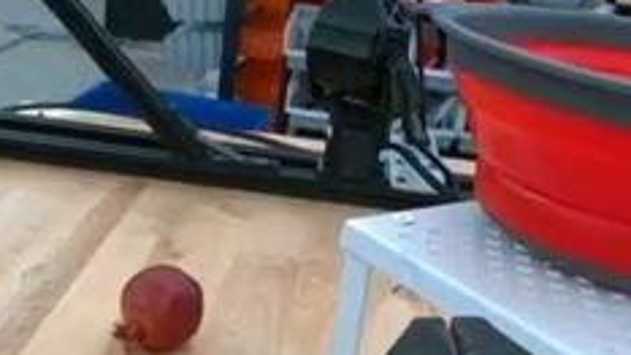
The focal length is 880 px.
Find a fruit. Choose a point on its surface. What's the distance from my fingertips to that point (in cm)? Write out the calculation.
Where the fingertips would meet: pixel (443, 350), depth ≈ 10.9 cm
Fruit: pixel (158, 296), depth ≈ 48.7 cm
Ahead = object depth - fingertip depth = 48.7 - 10.9 = 37.8 cm
Right of the fingertips ≈ -12.2 cm
Down from the fingertips ≈ 3.4 cm
Straight-line distance = sqrt(ahead^2 + right^2 + down^2) = sqrt(37.8^2 + (-12.2)^2 + 3.4^2) = 39.9 cm
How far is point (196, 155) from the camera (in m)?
0.761
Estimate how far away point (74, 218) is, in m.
0.660
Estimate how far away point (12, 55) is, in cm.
399.9
